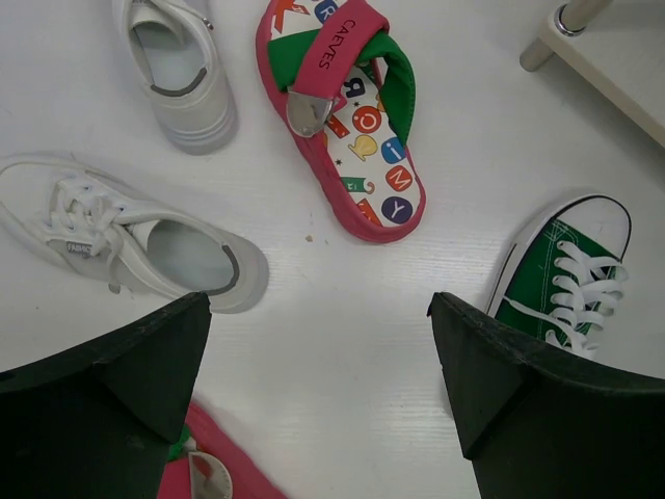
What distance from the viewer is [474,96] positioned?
41.3cm

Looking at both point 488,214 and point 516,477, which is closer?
point 516,477

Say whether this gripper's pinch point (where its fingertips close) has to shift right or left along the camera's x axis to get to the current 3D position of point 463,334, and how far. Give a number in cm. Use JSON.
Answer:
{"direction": "right", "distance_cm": 4.2}

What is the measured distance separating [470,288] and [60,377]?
37.0 centimetres

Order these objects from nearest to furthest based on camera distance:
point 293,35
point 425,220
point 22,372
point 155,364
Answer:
point 22,372 < point 155,364 < point 293,35 < point 425,220

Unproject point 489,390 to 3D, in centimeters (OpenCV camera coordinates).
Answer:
(3.7, 3.2, 9.6)

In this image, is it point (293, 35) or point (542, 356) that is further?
point (293, 35)

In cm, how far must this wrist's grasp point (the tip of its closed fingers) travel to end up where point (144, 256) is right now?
20.2

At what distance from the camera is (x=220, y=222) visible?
0.378 m

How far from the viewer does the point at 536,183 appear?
412mm

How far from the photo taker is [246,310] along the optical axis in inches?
14.70

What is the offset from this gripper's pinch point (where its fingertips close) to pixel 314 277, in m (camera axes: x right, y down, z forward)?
(-0.014, 0.004, 0.233)

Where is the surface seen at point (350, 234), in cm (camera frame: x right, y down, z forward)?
(1.4, -2.0, 38.8)

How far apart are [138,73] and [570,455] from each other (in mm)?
355

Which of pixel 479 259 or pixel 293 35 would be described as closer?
pixel 293 35

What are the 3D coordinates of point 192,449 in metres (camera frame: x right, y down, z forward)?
(-0.114, 0.155, 0.322)

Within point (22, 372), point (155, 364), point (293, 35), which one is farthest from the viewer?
point (293, 35)

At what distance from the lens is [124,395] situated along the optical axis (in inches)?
3.59

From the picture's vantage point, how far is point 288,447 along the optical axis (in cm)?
36.7

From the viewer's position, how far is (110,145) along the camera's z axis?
0.372 meters

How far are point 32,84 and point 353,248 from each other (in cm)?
33.1

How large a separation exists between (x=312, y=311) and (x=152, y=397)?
0.276m

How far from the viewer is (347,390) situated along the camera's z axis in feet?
1.235

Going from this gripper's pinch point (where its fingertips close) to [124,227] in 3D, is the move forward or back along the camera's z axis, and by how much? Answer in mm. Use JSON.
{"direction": "forward", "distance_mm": 147}

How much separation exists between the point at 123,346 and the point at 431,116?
1.248ft

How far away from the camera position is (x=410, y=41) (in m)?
0.410

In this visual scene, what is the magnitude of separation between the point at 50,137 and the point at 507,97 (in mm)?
444
